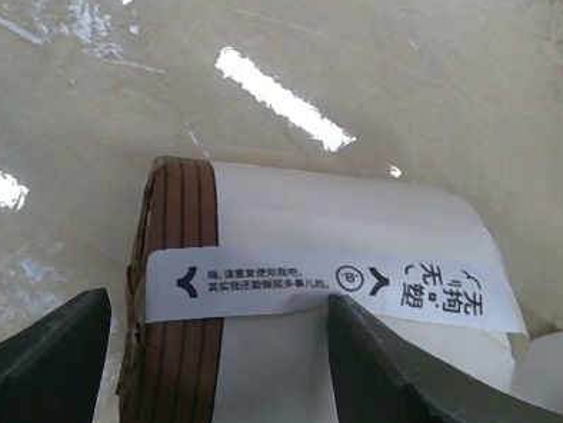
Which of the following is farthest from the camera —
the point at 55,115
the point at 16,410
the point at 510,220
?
the point at 510,220

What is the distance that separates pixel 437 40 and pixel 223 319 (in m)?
0.174

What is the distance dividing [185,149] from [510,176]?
0.158 metres

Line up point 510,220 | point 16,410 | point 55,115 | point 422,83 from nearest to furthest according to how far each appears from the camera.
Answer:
1. point 16,410
2. point 55,115
3. point 422,83
4. point 510,220

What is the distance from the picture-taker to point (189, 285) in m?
0.145

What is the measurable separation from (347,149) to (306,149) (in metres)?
0.019

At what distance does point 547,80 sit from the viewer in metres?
0.272

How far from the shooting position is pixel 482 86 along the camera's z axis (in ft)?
0.864

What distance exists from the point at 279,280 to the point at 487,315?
2.47 inches

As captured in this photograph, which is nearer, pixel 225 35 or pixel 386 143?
pixel 225 35

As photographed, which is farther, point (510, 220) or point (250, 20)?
point (510, 220)

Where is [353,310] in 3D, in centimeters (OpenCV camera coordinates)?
(1.6, 2.3, 13.0)

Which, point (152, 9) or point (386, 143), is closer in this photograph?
point (152, 9)

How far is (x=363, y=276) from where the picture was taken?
0.158 metres

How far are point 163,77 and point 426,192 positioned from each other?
113mm

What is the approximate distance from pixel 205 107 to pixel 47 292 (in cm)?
10.3

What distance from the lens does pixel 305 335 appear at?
0.484 feet

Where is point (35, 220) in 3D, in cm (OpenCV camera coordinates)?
(-10.2, 0.4, 22.3)

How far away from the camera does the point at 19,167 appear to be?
218mm

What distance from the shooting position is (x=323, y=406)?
0.148 m

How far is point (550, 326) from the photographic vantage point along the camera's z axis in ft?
0.983

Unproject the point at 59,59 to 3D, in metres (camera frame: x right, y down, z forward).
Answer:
(-0.088, -0.060, 0.214)

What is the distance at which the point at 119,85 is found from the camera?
0.222 meters
